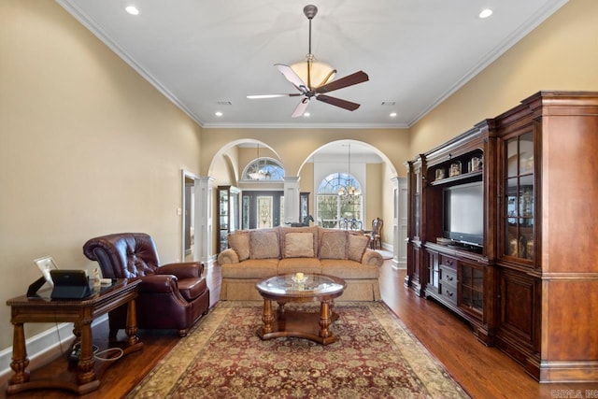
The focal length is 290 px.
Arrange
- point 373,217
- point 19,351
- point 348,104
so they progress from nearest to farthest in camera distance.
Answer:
1. point 19,351
2. point 348,104
3. point 373,217

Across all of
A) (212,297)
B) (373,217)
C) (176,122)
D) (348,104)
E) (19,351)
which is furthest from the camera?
(373,217)

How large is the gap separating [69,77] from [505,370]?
4858 millimetres

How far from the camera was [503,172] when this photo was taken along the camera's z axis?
286 cm

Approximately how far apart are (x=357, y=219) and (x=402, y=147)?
189 inches

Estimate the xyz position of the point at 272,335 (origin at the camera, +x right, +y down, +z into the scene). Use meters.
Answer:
(-0.27, 1.38, 2.91)

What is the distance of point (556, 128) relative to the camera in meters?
2.32

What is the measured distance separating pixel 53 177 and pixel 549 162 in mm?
4339

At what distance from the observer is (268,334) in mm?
2918

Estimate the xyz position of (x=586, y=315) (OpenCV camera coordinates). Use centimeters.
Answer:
(226, 91, 228)

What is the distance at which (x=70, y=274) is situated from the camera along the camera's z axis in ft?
6.89

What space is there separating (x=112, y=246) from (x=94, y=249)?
0.48ft

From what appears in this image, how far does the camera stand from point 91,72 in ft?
10.4

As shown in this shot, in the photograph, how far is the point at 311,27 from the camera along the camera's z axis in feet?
10.2

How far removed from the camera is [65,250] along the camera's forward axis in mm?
2867

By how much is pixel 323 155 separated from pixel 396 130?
172 inches

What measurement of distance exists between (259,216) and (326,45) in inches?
284

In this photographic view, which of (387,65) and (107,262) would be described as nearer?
(107,262)

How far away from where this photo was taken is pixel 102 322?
3.41m

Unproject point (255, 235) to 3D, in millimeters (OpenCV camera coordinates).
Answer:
(-715, 599, 4754)

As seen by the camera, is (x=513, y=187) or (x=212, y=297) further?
(x=212, y=297)

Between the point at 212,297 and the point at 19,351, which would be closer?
the point at 19,351

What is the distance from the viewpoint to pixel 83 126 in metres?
3.08
